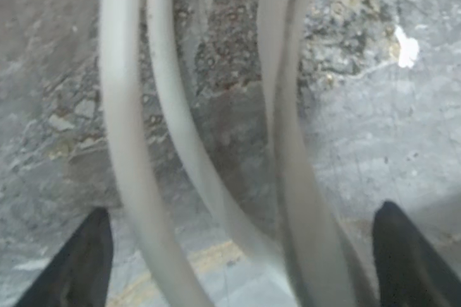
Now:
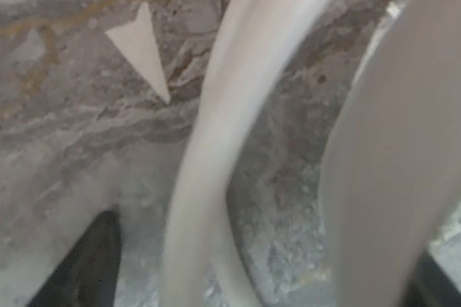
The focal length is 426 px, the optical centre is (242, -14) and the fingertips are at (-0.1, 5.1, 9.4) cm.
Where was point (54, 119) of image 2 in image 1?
out of view
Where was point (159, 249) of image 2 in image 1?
[94, 17]
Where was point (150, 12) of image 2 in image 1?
out of view
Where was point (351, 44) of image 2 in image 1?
out of view
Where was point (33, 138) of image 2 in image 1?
out of view
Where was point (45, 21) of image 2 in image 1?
out of view
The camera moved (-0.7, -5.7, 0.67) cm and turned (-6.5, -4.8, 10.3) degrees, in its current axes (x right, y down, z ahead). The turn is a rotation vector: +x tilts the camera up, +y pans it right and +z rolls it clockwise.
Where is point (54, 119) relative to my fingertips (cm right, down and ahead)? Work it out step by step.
Match in image 1: out of view, so can't triangulate
Depth ~ 8.9 cm
Right of the camera ~ -3.9 cm
Down from the camera ~ 2.6 cm
From the fingertips = (right, down, depth) - fingertips = (-3.9, 2.6, 8.9) - (-0.1, 5.1, 9.4) = (-3.8, -2.5, -0.5) cm
Between the fingers? no
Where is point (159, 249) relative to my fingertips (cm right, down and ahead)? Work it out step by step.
Match in image 1: (94, 17)
Lens distortion: small
With the camera's turn undone = (94, 17) rotated by (6.5, 4.8, -10.3) degrees = (137, -9)
Parallax in y = -9 - 249 = -258 px
Pixels from centre = -9 - (-14) = 5 px
Depth = (focal length * move down - pixels from centre * move ahead) / parallax = (426 * (-5.7) - 5 * 0.67) / (-258) = (-2428.2 - 3.35) / (-258) = -2431.55 / (-258) = 9.4 cm
Right of the camera ~ -1.8 cm
Down from the camera ~ 5.4 cm
From the fingertips = (right, down, depth) - fingertips = (-1.8, 5.4, 9.4) - (-0.1, 5.1, 9.4) = (-1.7, 0.3, 0.0) cm
Between the fingers? yes
